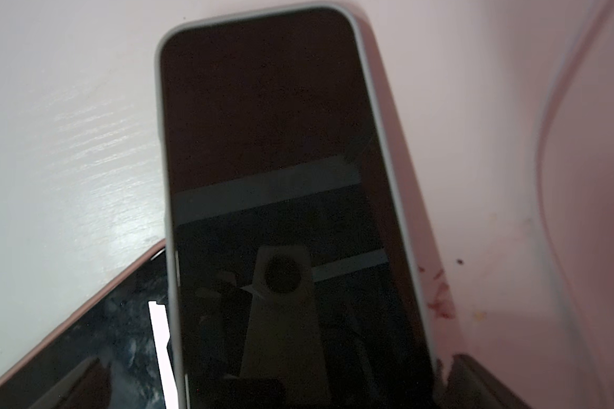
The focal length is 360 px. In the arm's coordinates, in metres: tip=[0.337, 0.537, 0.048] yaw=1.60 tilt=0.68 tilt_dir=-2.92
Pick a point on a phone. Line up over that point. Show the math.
Phone: at (318, 266)
Going straight down, the gripper lands at: (280, 361)
Gap right in the picture ≈ 0.012 m
Gap up in the picture ≈ 0.027 m
Picture right, in the arm's axes = (cos(yaw), sin(yaw)) = (cos(1.60), sin(1.60)) = (-0.029, 1.000)
Picture up, in the arm's axes = (-sin(yaw), cos(yaw)) = (-1.000, -0.029)
Move = gap right × picture right + gap up × picture up = 0.012 × (-0.029, 1.000) + 0.027 × (-1.000, -0.029) = (-0.027, 0.011) m
New position = tip + move = (0.337, 0.537) + (-0.027, 0.011) = (0.310, 0.548) m
Distance to move = √((-0.027)² + 0.011²) = 0.029 m
Lined up before moving (within 0.02 m)? 0.029 ≥ 0.02, so no
